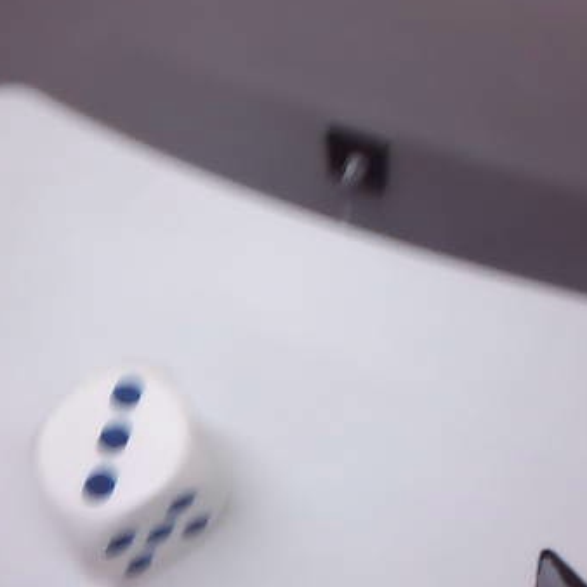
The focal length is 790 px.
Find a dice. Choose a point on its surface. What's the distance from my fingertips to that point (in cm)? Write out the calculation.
Where the fingertips would meet: pixel (224, 560), depth: about 9.6 cm
Dice: pixel (132, 480), depth: about 39.2 cm
Forward = object depth - fingertip depth = 39.2 - 9.6 = 29.6 cm
Right of the fingertips: about -7.3 cm
Down from the fingertips: about 7.6 cm
Distance = sqrt(forward^2 + right^2 + down^2) = sqrt(29.6^2 + (-7.3)^2 + 7.6^2) = 31.4 cm
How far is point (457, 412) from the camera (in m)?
0.49
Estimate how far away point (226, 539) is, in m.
0.45
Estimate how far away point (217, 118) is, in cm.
115.8
